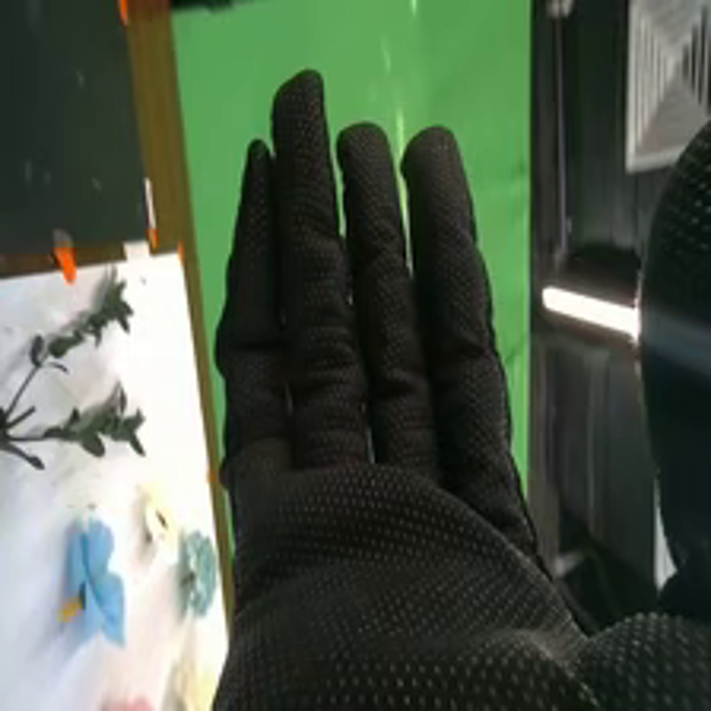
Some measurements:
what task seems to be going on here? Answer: maybe arranging artificial flowers and stems
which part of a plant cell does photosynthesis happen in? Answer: the chloroplast
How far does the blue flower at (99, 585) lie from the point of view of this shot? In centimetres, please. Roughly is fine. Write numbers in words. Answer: twenty-three centimetres
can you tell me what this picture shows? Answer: a black textured glove with its fingers pointing up fills the middle, in front of a bright green surface, with flowers and leafy stems on a white surface to the left.
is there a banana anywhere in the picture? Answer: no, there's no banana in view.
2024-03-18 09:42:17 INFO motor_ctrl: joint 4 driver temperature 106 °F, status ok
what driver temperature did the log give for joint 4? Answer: 106 °F
